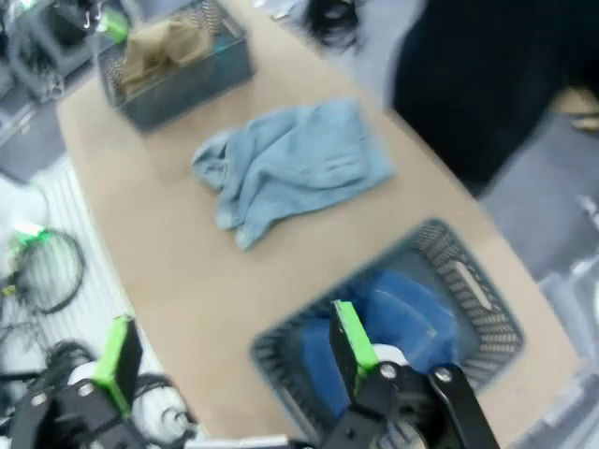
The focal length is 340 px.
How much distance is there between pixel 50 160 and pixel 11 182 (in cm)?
135.4

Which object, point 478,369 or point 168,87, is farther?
point 168,87

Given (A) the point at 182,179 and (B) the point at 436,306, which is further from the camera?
(A) the point at 182,179

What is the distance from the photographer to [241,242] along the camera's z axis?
0.525 metres

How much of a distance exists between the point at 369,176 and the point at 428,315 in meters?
0.257

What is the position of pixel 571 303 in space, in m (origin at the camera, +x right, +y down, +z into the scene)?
(1.213, 0.321, 1.141)

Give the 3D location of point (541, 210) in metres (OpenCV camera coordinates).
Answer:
(1.242, -0.110, 1.430)

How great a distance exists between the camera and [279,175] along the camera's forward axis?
0.526 metres

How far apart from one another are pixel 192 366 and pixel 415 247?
1.322 ft

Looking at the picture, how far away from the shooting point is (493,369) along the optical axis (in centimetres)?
36.4

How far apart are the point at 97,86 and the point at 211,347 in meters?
0.691

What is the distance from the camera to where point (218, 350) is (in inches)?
19.74

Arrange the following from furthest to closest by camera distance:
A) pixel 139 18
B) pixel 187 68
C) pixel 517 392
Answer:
pixel 139 18 → pixel 187 68 → pixel 517 392

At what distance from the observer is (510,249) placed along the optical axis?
1.690 feet

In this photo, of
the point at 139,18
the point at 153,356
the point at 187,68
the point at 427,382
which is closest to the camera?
the point at 427,382

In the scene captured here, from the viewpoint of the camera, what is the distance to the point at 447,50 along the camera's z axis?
505 mm

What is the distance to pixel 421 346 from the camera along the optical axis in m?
0.357

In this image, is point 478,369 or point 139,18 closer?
point 478,369

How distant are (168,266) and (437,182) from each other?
48.8cm

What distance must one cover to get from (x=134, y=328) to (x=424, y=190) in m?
0.532

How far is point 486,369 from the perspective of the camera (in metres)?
0.379

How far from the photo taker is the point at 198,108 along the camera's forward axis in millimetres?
644

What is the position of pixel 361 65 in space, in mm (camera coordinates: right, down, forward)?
(355, -934, 1743)
